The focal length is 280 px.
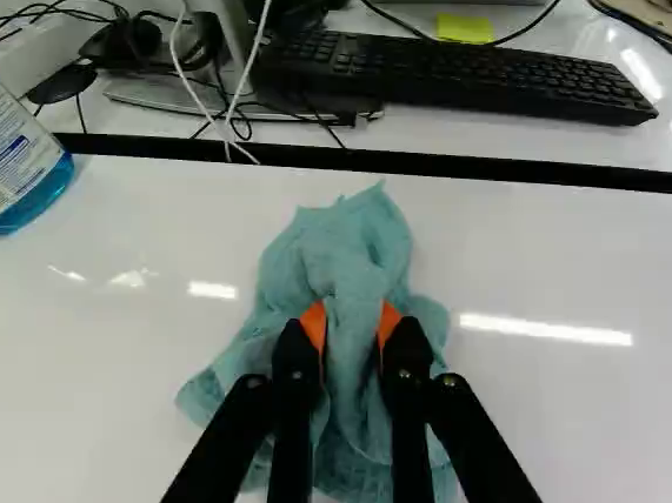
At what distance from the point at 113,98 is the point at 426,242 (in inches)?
15.63

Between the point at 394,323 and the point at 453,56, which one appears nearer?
the point at 394,323

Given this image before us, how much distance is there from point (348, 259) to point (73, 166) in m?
0.312

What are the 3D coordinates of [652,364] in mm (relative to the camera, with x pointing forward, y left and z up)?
(177, -222, -80)

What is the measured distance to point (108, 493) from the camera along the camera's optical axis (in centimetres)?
15.4

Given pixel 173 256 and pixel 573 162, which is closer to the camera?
pixel 173 256

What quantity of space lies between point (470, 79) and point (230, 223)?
0.289m

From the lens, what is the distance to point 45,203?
0.265 m

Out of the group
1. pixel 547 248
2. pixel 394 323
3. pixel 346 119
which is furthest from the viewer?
pixel 346 119

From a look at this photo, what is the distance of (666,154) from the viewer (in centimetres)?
27.4

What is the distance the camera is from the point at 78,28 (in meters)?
0.372

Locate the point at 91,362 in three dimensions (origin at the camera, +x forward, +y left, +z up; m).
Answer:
(0.193, 0.167, -0.076)

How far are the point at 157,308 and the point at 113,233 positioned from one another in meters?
0.091

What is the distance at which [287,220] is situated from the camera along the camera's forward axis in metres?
0.254

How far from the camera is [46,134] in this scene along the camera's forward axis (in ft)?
0.862

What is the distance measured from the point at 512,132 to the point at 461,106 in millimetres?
62

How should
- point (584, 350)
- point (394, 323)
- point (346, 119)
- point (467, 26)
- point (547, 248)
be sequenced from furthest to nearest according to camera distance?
point (467, 26) → point (346, 119) → point (547, 248) → point (584, 350) → point (394, 323)

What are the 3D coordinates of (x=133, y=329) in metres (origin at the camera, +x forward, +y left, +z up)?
(0.204, 0.145, -0.056)

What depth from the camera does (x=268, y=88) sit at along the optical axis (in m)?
0.324

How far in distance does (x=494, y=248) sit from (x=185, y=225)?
0.880 feet

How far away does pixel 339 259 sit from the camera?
17.5 centimetres

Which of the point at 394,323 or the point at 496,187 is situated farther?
the point at 496,187

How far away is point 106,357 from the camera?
19.5 centimetres
